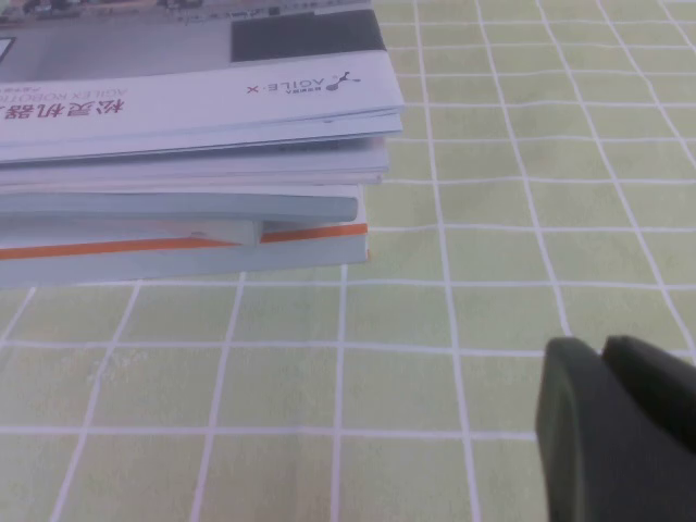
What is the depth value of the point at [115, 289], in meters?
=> 0.308 m
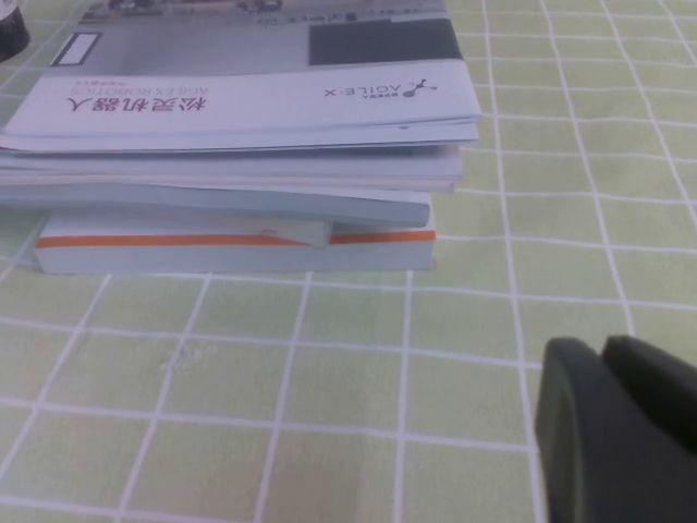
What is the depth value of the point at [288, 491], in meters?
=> 0.237 m
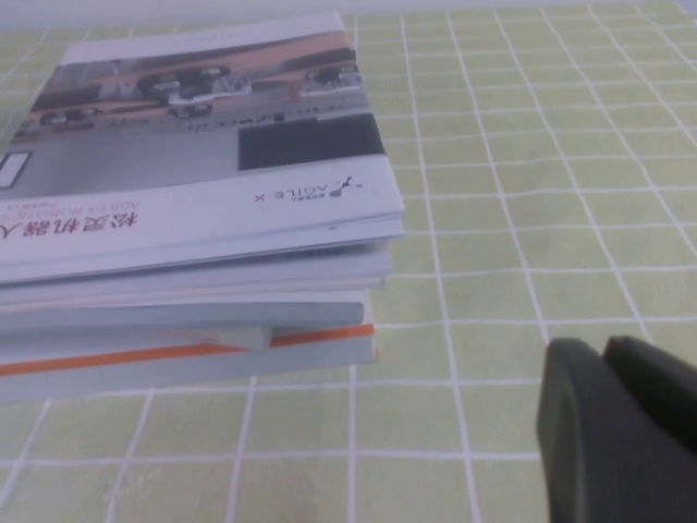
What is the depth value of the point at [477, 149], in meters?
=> 0.481 m
